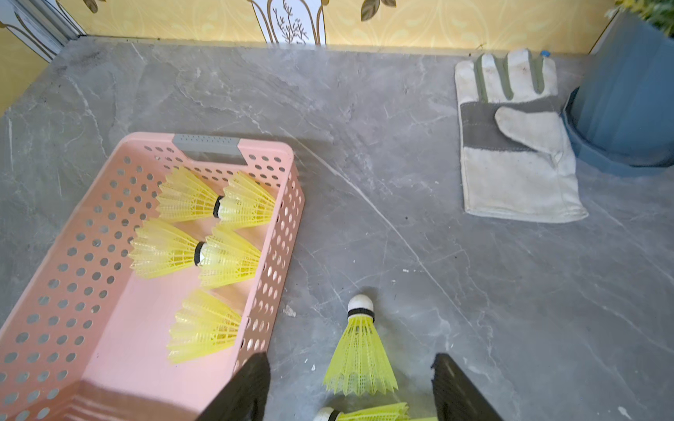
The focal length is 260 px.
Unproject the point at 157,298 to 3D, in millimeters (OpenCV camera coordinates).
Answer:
(-210, 97, 313)

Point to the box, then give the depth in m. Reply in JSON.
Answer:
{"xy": [63, 285], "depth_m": 0.266}

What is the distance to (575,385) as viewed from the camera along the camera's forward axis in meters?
0.226

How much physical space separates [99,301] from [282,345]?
21.4cm

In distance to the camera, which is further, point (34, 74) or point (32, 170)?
point (34, 74)

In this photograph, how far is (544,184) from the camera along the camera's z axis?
1.009 feet

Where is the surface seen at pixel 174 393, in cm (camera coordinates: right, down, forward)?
(-16.4, 17.2, 26.6)

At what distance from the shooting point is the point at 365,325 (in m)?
0.241

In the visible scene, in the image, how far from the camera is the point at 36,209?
1.297 ft

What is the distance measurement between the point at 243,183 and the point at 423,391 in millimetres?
280

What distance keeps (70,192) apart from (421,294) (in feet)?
1.681

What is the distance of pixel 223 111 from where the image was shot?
440mm

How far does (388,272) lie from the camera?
28.9cm

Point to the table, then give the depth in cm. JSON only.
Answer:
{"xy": [489, 285], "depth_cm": 27.1}

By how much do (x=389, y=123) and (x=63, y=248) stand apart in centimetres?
39.6

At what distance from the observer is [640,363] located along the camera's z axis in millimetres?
227

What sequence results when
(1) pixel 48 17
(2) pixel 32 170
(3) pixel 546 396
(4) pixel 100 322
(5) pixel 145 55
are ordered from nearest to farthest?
(3) pixel 546 396
(4) pixel 100 322
(2) pixel 32 170
(5) pixel 145 55
(1) pixel 48 17

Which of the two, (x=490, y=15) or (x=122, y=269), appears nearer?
(x=122, y=269)

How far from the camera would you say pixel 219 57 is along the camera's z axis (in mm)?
506
